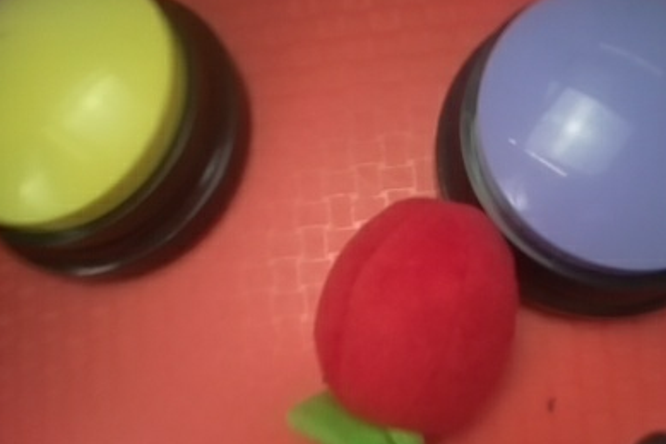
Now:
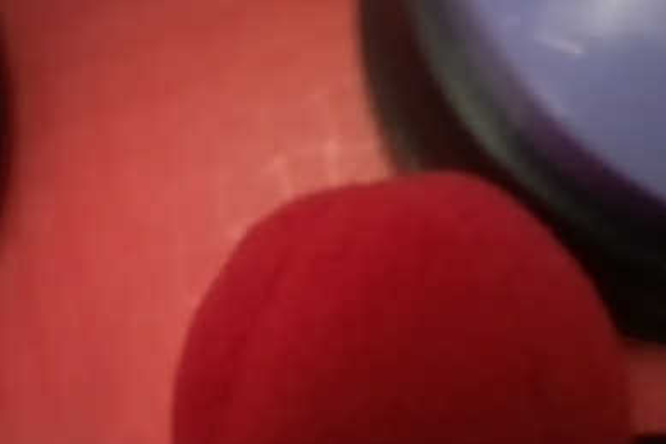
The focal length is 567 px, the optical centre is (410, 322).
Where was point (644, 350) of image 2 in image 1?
[554, 318]
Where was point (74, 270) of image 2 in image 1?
[270, 231]
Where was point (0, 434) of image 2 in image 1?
[215, 309]
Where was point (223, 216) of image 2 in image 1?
[351, 217]
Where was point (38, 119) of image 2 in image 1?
[261, 151]
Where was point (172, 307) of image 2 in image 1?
[318, 258]
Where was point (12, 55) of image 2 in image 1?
[251, 114]
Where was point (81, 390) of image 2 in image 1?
[263, 293]
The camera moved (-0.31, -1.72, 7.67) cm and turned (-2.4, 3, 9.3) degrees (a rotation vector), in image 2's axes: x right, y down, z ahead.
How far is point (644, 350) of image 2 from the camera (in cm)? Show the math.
Same point in image 1: (554, 318)
Lens distortion: small
With the camera's turn undone = (554, 318) rotated by (2.4, -3, -9.3) degrees = (519, 274)
Shift in x = 519 - 644 = -125 px
Pixels from centre = 519 - 410 = 109 px
Depth = (focal length * move right - pixels from centre * move ahead) / shift = (567 * (-0.31) - 109 * 7.67) / (-125) = (-175.77 - 836.03) / (-125) = -1011.8 / (-125) = 8.1 cm
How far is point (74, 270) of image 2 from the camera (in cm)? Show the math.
Same point in image 1: (270, 231)
Lens distortion: too large to triangulate
Depth by eye ≈ 8.2 cm
